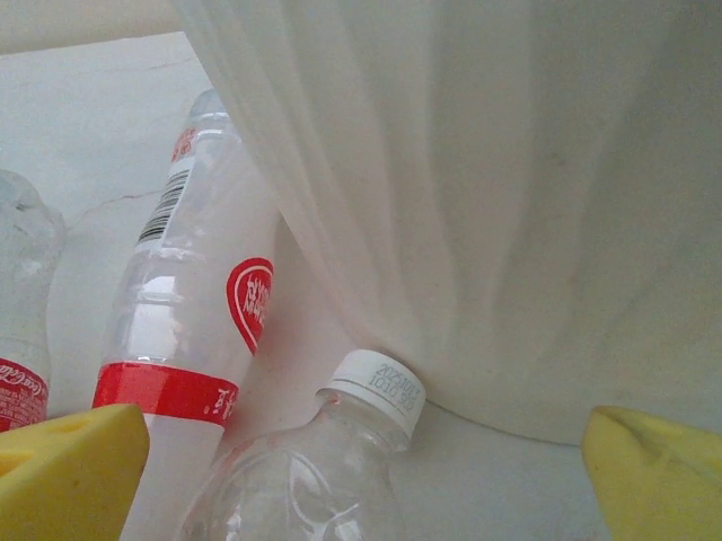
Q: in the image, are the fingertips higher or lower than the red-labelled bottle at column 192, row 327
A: The fingertips are lower in the image.
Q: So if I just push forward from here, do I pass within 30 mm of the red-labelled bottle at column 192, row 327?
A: No
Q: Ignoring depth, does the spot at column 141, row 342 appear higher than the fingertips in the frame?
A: Yes.
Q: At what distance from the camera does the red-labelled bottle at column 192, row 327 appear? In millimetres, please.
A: I'd say 144 mm.
